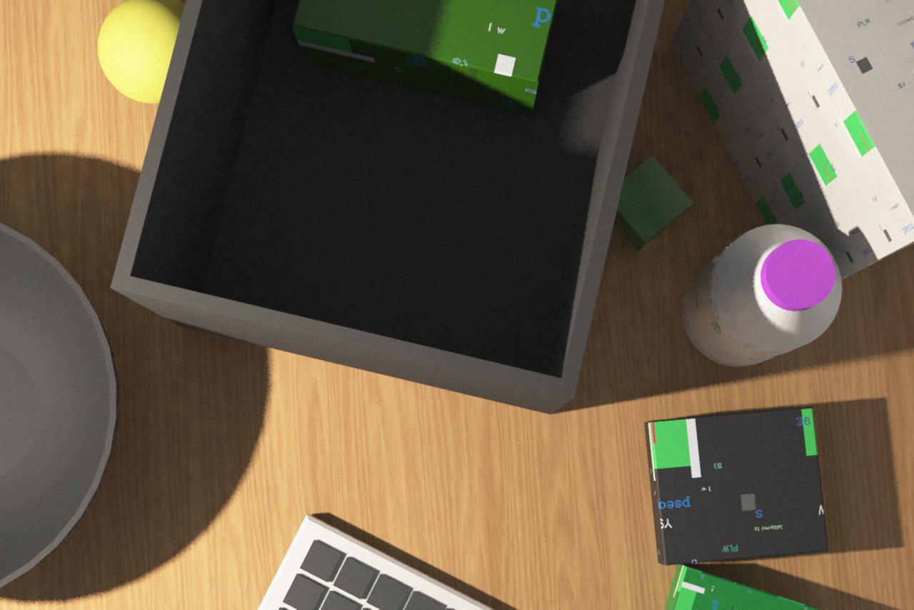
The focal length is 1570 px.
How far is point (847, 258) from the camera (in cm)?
72.8
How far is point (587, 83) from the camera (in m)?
0.84
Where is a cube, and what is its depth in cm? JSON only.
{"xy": [649, 203], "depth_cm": 80.5}
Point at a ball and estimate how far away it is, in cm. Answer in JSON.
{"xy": [139, 46], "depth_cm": 79.0}
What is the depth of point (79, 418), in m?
0.81
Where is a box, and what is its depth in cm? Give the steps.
Position in the image: (735, 486)
Edges: (651, 493), (820, 478)
Size in pixels = √((820 − 651)² + (493 − 478)²) = 170 px
True size ≈ 8.5 cm
Depth = focal length × true size / size in pixels = 1570 × 8.5 / 170 = 78.5 cm
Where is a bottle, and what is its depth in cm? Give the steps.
Position in the image: (762, 296)
Edges: (737, 238), (784, 353)
Size in pixels = √((784 − 737)² + (353 − 238)²) = 124 px
True size ≈ 5.6 cm
Depth = focal length × true size / size in pixels = 1570 × 5.6 / 124 = 70.9 cm
